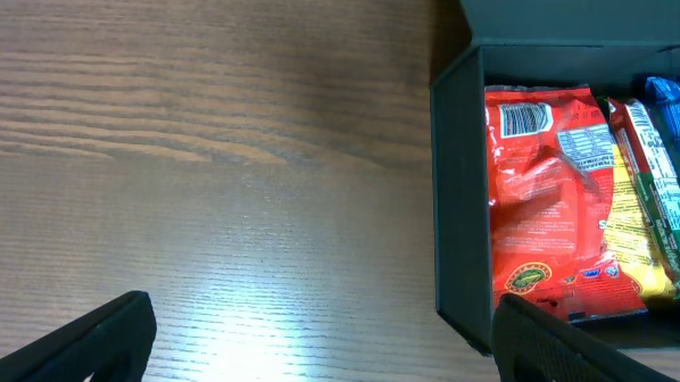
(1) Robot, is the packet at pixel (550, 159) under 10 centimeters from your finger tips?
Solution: No.
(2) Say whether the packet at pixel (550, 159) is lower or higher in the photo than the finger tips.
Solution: Higher.
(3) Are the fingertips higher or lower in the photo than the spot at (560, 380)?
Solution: Higher.
